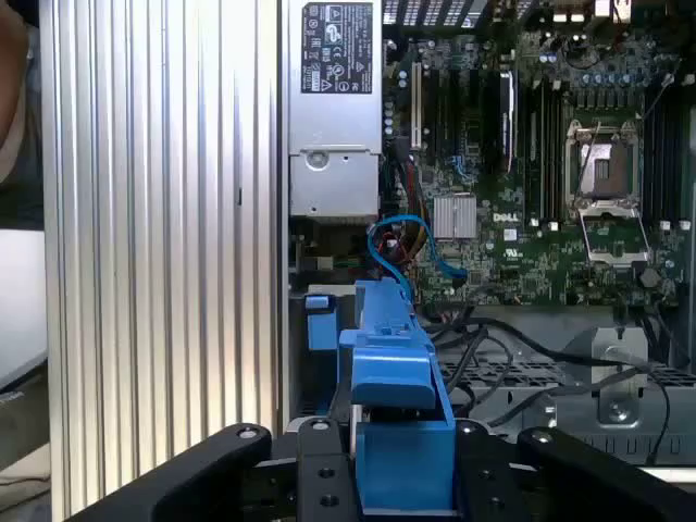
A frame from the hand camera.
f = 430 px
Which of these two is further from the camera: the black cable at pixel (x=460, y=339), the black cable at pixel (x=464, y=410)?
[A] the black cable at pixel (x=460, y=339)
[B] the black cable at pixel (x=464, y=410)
[A] the black cable at pixel (x=460, y=339)

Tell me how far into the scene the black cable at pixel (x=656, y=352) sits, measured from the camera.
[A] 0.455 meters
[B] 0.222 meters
[A] 0.455 meters

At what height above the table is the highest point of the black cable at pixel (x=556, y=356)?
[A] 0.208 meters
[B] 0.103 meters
[B] 0.103 meters

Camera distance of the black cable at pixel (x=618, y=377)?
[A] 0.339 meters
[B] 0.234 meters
[A] 0.339 meters

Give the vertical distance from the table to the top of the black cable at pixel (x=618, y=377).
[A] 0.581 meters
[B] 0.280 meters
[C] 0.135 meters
[C] 0.135 meters

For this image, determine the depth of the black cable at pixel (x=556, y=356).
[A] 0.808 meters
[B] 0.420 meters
[B] 0.420 meters

